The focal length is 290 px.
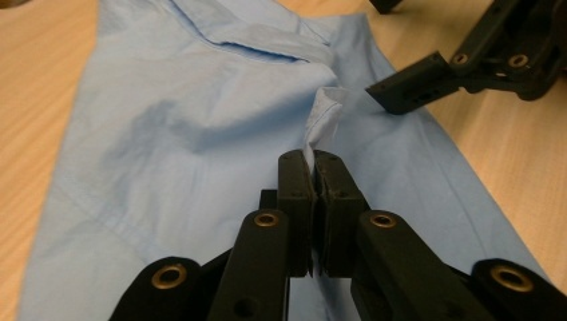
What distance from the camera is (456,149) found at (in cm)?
14.9

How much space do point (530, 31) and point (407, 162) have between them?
7.1 cm

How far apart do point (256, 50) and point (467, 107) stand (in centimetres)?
13.4

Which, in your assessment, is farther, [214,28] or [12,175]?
[214,28]

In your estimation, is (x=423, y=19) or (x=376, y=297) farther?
(x=423, y=19)

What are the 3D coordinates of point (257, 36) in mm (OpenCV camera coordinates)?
(-18, -86, 201)

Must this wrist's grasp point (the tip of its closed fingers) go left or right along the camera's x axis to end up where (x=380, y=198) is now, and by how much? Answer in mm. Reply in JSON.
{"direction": "right", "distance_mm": 37}

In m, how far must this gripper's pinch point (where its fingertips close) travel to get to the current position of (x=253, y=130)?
0.058

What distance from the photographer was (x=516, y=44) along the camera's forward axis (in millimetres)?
115

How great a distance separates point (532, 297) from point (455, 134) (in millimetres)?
117

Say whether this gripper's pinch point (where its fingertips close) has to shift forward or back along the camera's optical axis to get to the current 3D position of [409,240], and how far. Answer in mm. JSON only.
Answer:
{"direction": "back", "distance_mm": 48}

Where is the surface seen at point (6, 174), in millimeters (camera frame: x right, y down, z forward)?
(-160, 8, 167)

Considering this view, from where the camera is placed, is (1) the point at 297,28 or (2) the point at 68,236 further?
(1) the point at 297,28

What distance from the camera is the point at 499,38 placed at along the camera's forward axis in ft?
0.387

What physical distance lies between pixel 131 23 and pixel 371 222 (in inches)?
9.40

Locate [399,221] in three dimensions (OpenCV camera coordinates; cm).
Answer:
(2.9, 1.5, 7.2)

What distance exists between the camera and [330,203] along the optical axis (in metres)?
0.078

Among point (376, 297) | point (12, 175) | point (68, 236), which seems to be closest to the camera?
point (376, 297)

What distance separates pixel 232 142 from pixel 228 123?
11 mm

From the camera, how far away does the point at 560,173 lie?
13.9 cm

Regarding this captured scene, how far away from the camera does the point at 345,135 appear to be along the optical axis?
0.158 meters

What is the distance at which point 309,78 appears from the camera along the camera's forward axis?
0.161 metres

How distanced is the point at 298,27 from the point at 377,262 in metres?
0.183

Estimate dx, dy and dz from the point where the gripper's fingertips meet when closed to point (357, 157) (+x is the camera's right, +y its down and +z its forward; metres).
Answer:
(0.029, -0.009, 0.037)

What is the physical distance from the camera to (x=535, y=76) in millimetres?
109

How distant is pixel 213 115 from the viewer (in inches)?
6.35

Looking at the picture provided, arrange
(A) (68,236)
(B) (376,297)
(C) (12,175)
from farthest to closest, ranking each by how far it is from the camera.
(C) (12,175) > (A) (68,236) > (B) (376,297)
